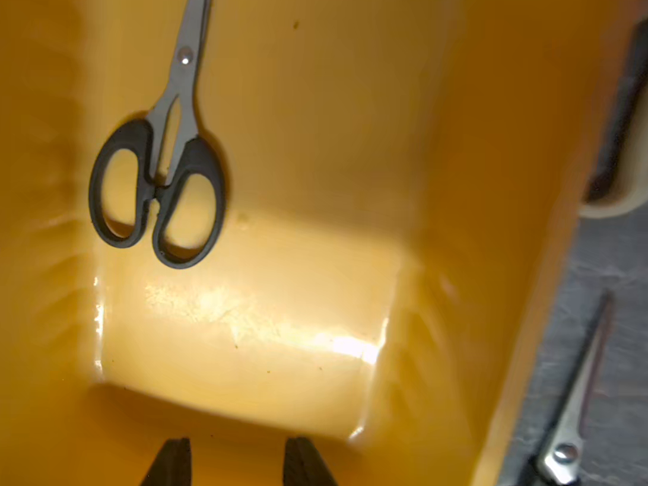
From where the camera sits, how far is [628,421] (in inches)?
7.69

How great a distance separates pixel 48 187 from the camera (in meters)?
0.133

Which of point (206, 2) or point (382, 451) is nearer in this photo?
point (206, 2)

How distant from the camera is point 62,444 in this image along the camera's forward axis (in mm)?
150

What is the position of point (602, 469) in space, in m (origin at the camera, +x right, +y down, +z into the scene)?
(0.112, 0.089, 0.201)

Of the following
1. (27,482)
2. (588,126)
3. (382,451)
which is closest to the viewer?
(588,126)

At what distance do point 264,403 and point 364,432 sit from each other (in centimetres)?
4.5

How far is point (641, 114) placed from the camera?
0.518ft

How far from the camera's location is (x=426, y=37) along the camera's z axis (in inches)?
5.95

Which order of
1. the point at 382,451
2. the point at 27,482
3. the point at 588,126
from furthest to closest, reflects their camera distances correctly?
the point at 382,451
the point at 27,482
the point at 588,126

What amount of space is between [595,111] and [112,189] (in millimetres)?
156

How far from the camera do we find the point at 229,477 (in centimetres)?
17.7

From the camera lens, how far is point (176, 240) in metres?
0.163

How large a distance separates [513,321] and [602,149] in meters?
0.086

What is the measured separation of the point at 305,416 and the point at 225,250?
8.1 centimetres

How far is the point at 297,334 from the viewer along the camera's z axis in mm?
177

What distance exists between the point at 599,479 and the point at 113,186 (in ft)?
0.781

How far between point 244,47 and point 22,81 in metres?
0.079

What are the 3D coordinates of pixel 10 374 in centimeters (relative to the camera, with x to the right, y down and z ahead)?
(-11.4, 4.5, 12.5)

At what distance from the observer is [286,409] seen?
0.608 feet

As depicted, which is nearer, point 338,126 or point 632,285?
point 338,126

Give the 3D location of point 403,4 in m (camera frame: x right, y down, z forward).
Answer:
(0.026, -0.078, 0.148)

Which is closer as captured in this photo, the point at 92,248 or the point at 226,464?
the point at 92,248
